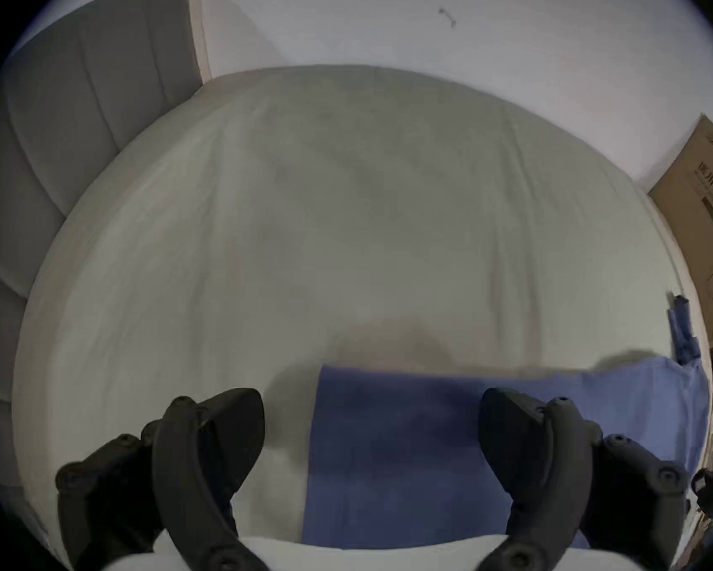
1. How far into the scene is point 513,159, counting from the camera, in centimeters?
21.8cm
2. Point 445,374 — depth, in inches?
4.3in
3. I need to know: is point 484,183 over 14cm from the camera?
Yes
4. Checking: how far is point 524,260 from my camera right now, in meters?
0.146m
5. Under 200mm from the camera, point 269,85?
No
